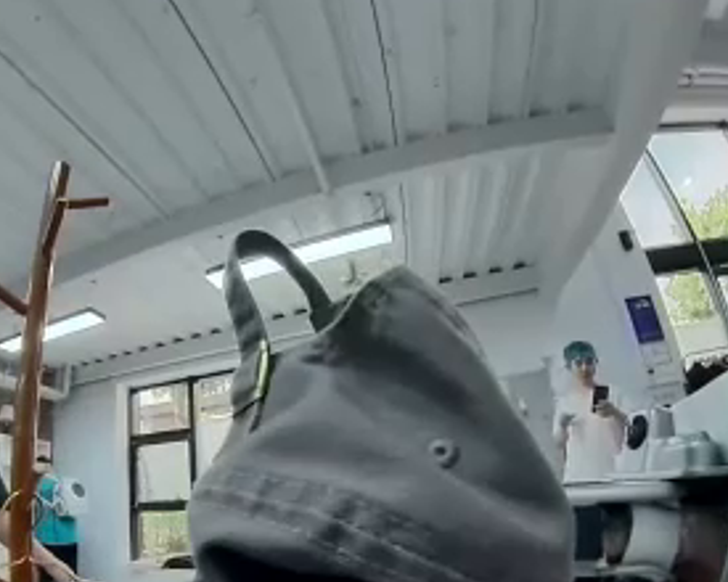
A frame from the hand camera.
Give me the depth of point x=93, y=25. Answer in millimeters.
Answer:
Approx. 1320 mm.
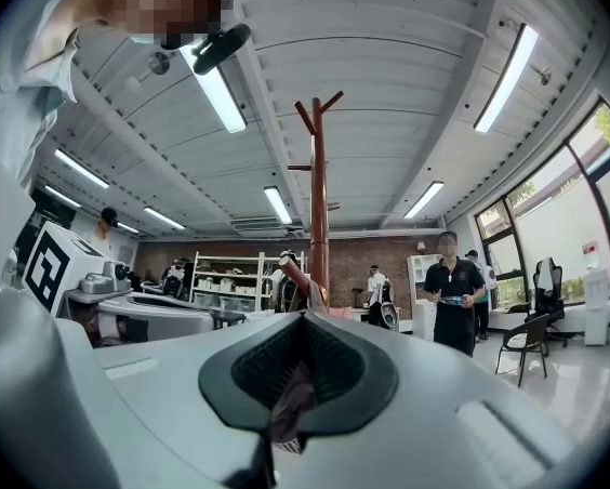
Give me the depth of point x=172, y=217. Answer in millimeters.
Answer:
Approx. 4029 mm.
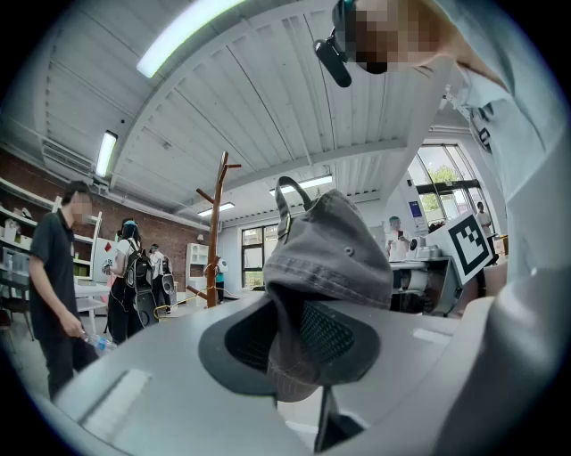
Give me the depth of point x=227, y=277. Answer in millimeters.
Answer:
Approx. 4451 mm.
